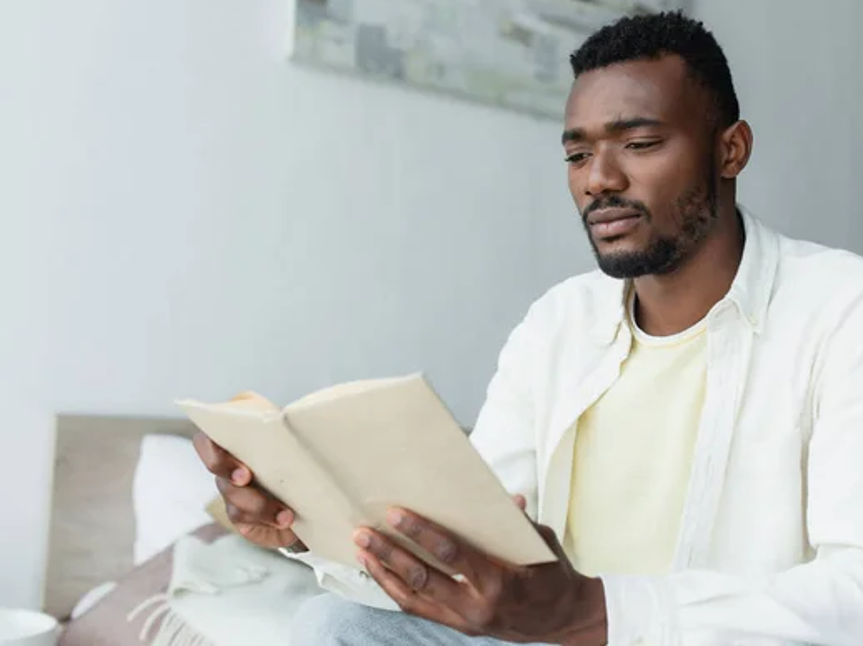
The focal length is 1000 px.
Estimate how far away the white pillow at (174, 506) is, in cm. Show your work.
Endpoints: (148, 434), (148, 559)
Actual span ≈ 20.6 cm
Span in pixels = 559 - 434 = 125 px
Distance = focal length · actual span / span in pixels = 1000 · 20.6 / 125 = 164.8 cm
